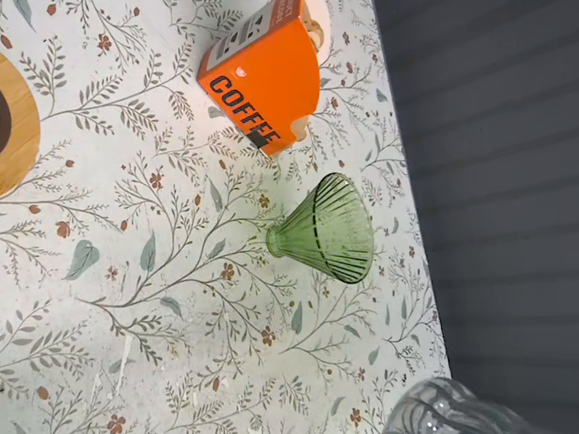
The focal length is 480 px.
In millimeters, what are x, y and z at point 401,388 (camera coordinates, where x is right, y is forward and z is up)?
(130, 652, -203)

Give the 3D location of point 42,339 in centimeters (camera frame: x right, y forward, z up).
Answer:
(-16.5, 29.0, -7.7)

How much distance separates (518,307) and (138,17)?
65.9 cm

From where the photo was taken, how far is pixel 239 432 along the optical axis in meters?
0.421

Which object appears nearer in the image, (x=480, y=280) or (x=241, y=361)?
(x=241, y=361)

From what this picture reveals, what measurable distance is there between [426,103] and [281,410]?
0.548 m

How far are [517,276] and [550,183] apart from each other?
0.130 metres

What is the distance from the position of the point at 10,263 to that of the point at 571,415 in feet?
2.523

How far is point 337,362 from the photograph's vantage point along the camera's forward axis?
0.552m

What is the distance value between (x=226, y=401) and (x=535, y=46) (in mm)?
620

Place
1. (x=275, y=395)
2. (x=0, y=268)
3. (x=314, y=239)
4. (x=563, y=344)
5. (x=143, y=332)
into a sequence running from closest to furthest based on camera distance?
(x=0, y=268) < (x=143, y=332) < (x=314, y=239) < (x=275, y=395) < (x=563, y=344)

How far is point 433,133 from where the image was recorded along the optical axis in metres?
0.836

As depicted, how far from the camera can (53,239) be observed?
0.307 m

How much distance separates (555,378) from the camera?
0.773 metres

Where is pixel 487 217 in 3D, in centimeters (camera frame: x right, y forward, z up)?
(27.7, 80.4, -0.2)

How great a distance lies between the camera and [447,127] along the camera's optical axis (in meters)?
0.823

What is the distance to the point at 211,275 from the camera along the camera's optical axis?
1.393 ft

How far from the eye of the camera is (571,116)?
735mm

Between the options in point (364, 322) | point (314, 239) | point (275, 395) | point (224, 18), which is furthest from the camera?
point (364, 322)

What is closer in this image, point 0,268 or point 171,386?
point 0,268

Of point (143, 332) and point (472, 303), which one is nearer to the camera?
point (143, 332)

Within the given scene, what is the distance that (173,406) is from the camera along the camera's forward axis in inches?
14.46

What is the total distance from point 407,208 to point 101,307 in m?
0.521
